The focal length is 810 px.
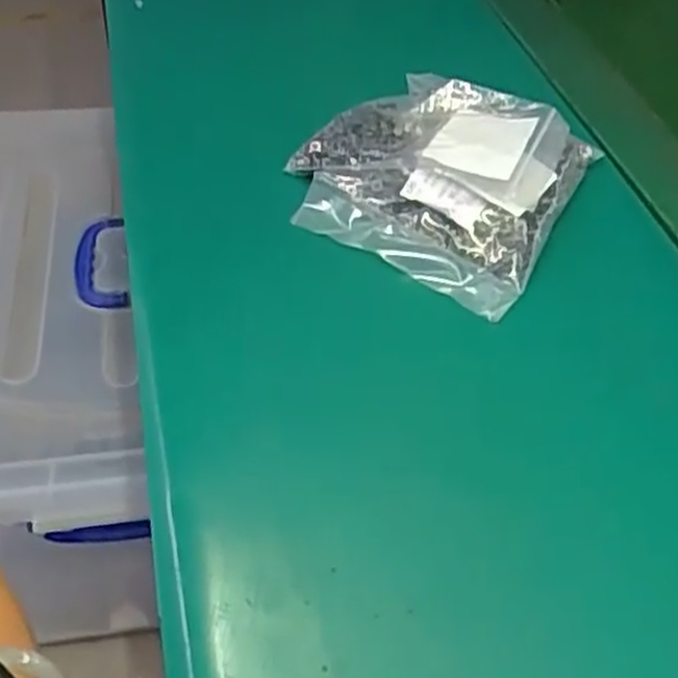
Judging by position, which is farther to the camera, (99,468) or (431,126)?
(99,468)

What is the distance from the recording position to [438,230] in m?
0.439

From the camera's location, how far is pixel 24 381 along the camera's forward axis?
814mm

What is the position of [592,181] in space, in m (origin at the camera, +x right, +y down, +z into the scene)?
(0.154, -0.096, 0.494)

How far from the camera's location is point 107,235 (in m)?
0.960

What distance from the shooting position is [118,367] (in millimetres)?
832

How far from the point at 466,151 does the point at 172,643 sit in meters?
0.289

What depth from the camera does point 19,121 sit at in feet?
3.536

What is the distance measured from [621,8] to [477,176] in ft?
1.233

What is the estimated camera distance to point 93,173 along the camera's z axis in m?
1.038

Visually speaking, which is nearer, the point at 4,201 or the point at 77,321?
the point at 77,321

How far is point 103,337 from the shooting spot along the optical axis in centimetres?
86.8

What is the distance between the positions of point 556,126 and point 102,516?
0.505 m

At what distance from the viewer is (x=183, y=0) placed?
98.4cm

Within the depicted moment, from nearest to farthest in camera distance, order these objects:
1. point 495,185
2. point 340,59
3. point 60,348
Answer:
point 495,185 → point 60,348 → point 340,59

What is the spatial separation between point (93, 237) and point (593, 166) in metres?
0.647

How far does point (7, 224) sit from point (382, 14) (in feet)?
1.750

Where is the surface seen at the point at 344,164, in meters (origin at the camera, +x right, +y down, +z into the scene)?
(0.003, -0.100, 0.461)

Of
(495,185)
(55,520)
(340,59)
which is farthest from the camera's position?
(340,59)

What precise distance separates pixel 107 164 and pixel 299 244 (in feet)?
2.149

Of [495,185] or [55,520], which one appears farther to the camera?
[55,520]

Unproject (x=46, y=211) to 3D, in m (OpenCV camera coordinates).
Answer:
(-0.370, -0.161, 1.018)

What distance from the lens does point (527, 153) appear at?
455 millimetres
